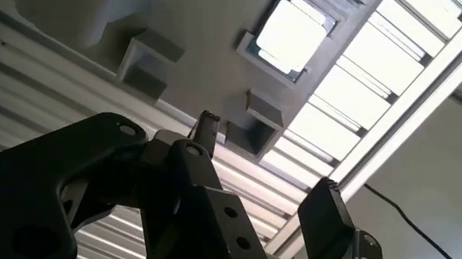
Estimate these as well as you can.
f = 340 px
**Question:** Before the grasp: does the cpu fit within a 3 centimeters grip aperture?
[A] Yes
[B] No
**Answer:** B

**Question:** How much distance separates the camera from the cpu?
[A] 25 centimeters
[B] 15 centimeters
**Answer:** A

